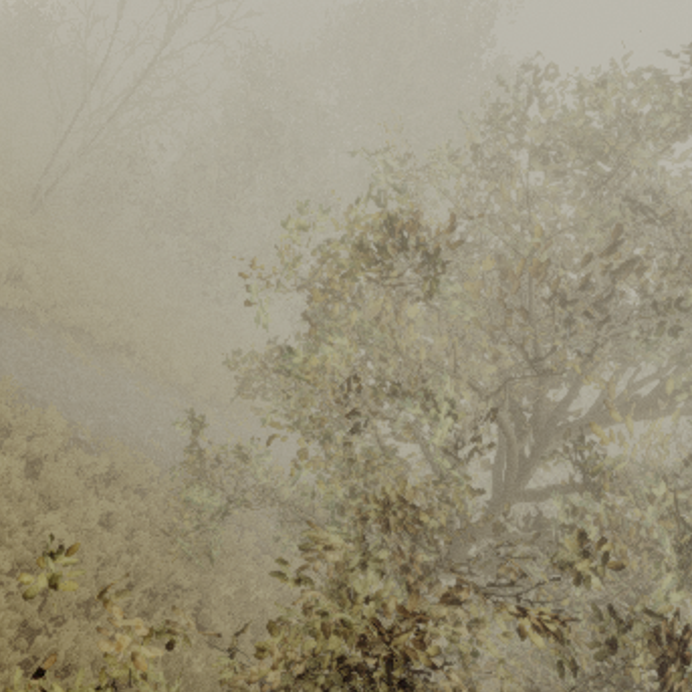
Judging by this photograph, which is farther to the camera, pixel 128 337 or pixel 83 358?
pixel 128 337

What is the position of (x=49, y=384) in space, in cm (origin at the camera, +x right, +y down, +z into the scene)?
(-604, 77, 1240)

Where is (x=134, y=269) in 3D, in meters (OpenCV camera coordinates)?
(-6.84, -2.47, 19.81)

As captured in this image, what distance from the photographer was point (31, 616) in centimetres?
825

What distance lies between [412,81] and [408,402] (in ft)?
55.5

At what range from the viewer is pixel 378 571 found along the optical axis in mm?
4756

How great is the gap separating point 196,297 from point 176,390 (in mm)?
7048

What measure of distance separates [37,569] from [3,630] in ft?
4.18

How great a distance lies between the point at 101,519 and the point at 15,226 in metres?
8.26

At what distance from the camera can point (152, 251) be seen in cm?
2303

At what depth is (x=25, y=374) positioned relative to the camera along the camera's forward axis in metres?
12.0

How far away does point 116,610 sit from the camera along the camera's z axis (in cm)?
293

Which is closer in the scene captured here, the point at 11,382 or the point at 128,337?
the point at 11,382

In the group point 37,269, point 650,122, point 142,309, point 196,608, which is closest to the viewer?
point 650,122

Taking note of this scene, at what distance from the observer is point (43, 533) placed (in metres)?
8.93

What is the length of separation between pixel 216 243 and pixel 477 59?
993cm

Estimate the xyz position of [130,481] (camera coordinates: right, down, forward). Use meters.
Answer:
(-4.00, 2.46, 11.49)

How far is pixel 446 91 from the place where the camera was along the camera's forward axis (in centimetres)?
2036

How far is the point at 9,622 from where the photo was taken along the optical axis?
7.60 metres

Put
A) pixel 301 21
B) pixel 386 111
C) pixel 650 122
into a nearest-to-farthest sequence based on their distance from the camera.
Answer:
pixel 650 122, pixel 386 111, pixel 301 21

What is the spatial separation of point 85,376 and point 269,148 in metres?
9.62

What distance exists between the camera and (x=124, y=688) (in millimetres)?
8870

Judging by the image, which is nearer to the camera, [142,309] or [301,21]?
[142,309]
